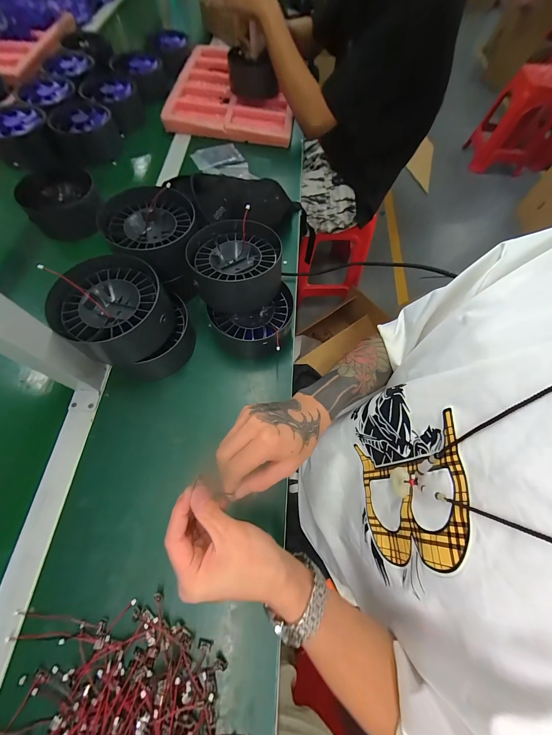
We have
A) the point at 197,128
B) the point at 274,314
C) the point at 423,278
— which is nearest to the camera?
the point at 274,314

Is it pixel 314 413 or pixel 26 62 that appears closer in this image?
pixel 314 413

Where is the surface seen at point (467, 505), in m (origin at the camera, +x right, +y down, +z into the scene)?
(0.140, 0.101, 0.196)

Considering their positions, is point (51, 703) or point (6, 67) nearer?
point (51, 703)

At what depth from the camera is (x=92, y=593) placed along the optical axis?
319 mm

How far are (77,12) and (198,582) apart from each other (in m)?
2.023

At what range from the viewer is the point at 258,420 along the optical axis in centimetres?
24.6

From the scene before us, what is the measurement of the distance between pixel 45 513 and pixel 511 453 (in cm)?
51.7

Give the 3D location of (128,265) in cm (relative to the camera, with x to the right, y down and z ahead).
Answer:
(-21.0, -14.5, 38.0)

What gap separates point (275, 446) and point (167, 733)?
12.13 inches

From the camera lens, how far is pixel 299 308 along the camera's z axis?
1385mm

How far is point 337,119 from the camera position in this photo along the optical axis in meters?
0.705

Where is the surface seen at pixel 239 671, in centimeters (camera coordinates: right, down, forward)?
(-4.1, 34.3, 30.1)

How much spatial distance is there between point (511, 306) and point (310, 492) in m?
0.373

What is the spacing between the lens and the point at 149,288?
0.368 m

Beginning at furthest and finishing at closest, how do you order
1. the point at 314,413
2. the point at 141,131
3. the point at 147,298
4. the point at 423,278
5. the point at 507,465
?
1. the point at 423,278
2. the point at 141,131
3. the point at 147,298
4. the point at 314,413
5. the point at 507,465

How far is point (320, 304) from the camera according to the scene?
138.7 cm

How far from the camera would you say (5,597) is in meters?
0.319

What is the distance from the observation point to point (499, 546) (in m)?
0.171

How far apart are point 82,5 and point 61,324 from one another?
171.2 cm

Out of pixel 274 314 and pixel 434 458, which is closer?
pixel 434 458

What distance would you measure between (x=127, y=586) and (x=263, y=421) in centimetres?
28.7

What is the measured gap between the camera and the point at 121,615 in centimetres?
31.4
